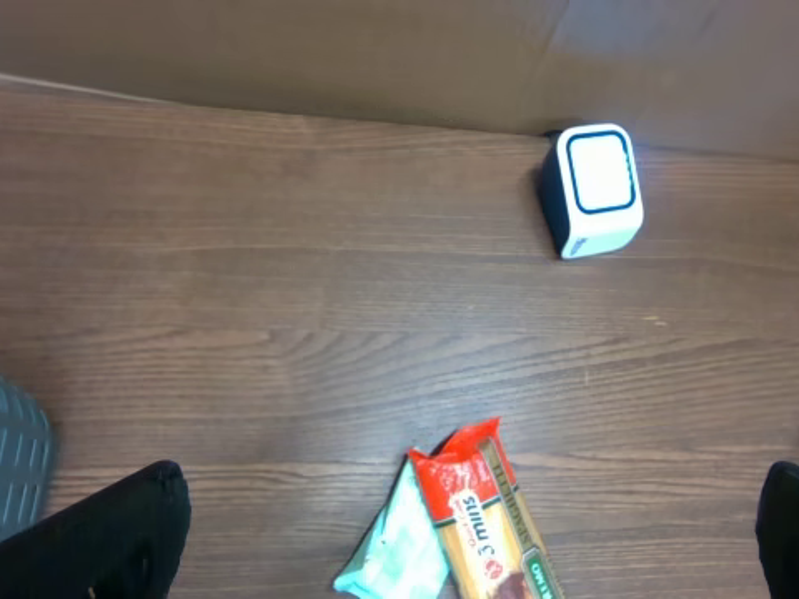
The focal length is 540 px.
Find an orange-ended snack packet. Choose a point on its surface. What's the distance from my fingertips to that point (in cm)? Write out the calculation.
Where the fingertips would meet: pixel (461, 492), depth ~ 9.5 cm
Orange-ended snack packet: pixel (475, 504), depth ~ 47.5 cm
Forward = object depth - fingertip depth = 47.5 - 9.5 = 38.0 cm
Right of the fingertips ~ 0.9 cm
Down from the fingertips ~ 14.5 cm
Total distance = sqrt(forward**2 + right**2 + down**2) = sqrt(38.0**2 + 0.9**2 + 14.5**2) = 40.7 cm
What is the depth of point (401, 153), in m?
0.619
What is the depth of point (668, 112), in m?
0.642
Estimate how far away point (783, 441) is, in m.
0.591
